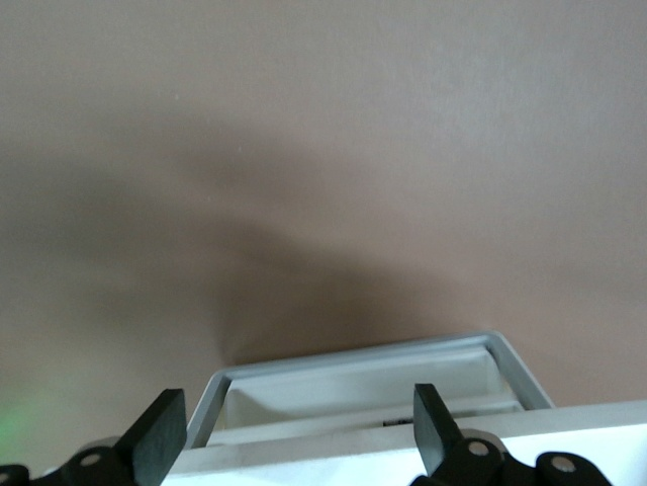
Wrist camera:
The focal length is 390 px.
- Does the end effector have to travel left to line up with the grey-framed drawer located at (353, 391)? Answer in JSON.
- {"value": false}
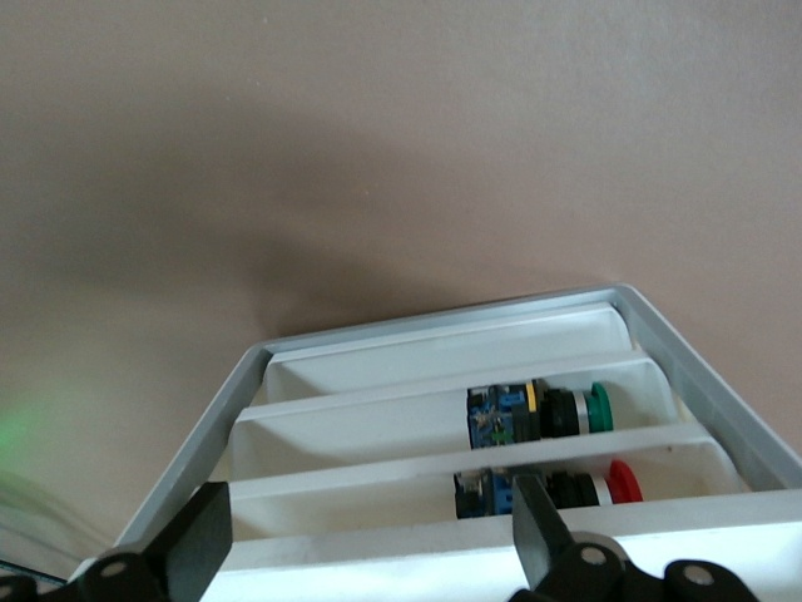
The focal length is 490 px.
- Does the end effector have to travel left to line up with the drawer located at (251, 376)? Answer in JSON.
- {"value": true}
